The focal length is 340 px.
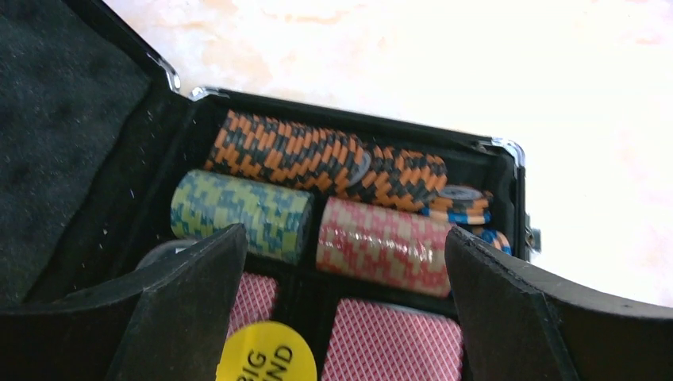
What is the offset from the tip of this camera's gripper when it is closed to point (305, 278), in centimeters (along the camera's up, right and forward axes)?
(-2.7, -1.9, 3.0)

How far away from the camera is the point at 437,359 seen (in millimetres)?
162

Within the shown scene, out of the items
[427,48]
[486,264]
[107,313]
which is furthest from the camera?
[427,48]

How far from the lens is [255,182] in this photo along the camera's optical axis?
18.5 cm

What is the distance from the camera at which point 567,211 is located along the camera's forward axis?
22.1 cm

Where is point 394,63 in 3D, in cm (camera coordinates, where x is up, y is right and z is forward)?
(10.2, 4.2, 27.5)

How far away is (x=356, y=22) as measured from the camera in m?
0.295

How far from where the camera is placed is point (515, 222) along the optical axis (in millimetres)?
175

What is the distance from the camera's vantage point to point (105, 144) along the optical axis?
0.189 metres

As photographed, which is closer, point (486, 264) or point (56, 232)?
point (486, 264)

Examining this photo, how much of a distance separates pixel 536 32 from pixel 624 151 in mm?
123

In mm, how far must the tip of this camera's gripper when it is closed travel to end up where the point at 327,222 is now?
22

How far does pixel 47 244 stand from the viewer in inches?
6.52

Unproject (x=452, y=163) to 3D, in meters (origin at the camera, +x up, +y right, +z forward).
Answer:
(0.016, 0.065, 0.203)

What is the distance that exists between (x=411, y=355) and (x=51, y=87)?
0.218 m

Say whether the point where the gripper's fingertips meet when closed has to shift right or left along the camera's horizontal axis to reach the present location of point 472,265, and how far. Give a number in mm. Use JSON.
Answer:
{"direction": "right", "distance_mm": 44}

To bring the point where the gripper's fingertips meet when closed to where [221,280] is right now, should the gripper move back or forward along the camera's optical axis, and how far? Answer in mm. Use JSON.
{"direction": "back", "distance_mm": 29}

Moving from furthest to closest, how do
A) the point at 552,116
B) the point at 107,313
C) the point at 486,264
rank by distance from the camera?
the point at 552,116
the point at 486,264
the point at 107,313

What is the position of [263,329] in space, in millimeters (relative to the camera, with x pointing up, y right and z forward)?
(-68, -38, 167)

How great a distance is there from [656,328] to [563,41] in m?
0.314

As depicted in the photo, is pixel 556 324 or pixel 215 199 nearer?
pixel 556 324

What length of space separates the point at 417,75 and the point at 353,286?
176mm

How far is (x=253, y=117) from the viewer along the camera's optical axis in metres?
0.203

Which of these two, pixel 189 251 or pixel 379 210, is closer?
pixel 189 251

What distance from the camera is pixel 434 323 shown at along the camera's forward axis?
0.556ft

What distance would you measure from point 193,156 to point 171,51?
13.3cm

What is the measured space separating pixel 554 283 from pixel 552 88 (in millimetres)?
235
